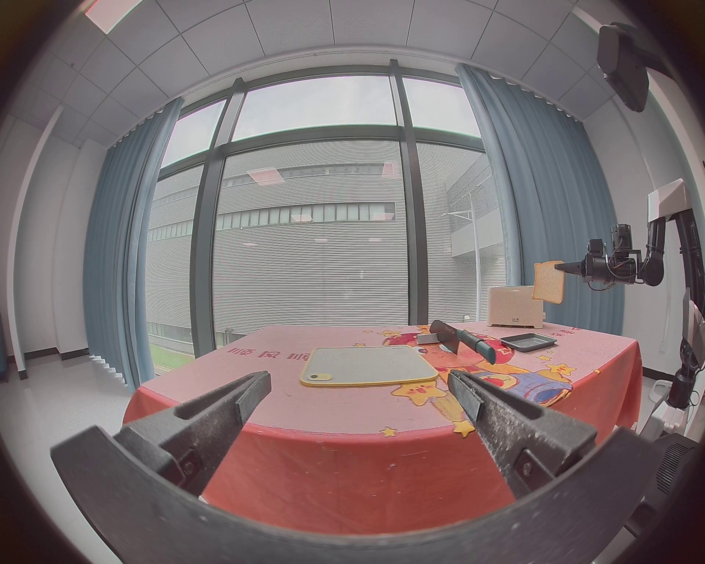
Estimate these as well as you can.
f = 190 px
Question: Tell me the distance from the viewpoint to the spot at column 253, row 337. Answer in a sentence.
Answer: Relative to the camera, the spot at column 253, row 337 sits at a depth of 21.8 inches.

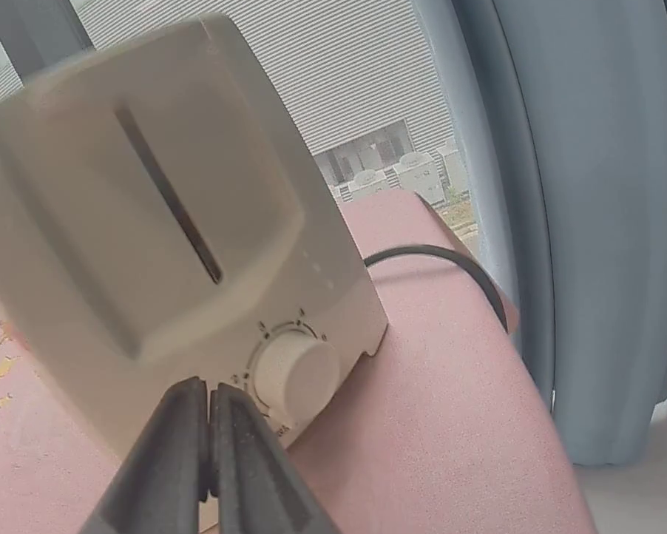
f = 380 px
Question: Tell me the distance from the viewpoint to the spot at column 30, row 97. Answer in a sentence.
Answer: Relative to the camera, the spot at column 30, row 97 sits at a depth of 2.8 inches.

